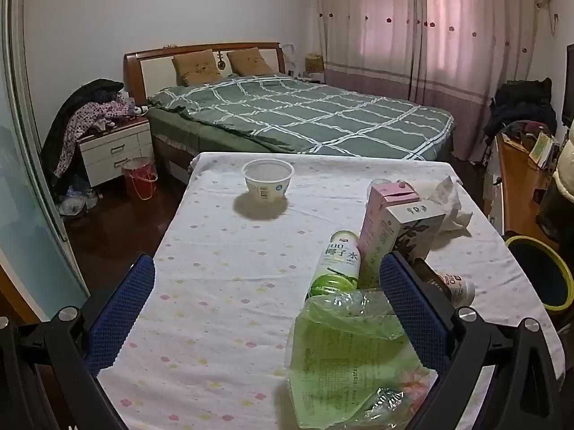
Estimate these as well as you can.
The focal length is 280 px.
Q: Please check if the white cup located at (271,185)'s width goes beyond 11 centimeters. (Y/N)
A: N
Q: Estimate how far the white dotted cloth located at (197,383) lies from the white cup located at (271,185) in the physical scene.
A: 33 centimeters
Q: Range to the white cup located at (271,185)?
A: 47 centimeters
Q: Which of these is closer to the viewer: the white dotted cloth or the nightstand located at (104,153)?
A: the white dotted cloth
